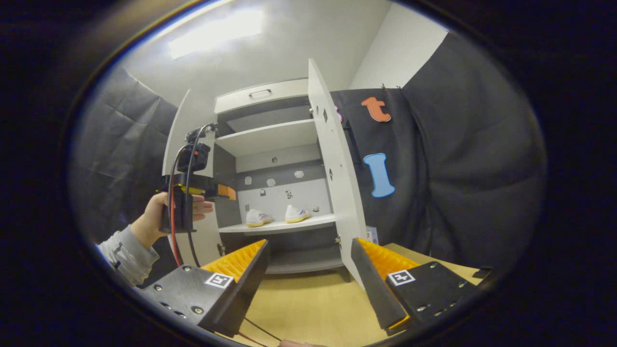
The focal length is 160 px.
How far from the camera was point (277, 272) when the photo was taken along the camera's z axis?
0.458 m

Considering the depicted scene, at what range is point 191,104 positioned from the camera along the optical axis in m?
0.401

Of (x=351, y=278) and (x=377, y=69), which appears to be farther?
(x=377, y=69)

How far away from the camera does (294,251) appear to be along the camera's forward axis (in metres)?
0.668

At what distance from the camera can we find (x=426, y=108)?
2.628ft

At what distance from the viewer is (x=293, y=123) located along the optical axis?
25.88 inches

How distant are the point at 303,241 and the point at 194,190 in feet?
2.123

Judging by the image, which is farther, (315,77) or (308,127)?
(308,127)

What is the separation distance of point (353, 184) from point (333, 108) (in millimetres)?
214

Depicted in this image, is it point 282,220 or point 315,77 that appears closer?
point 315,77

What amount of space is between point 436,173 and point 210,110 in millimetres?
1444

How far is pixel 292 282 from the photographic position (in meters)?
0.519

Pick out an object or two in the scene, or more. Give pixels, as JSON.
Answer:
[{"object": "wooden floor", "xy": [308, 308]}]

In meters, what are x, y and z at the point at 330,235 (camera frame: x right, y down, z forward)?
(0.116, 0.351, 0.758)

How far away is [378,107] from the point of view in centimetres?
101.2

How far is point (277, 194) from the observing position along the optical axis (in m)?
0.836

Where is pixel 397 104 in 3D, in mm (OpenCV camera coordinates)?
(729, -678, 981)

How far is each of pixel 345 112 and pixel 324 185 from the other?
65.7 centimetres
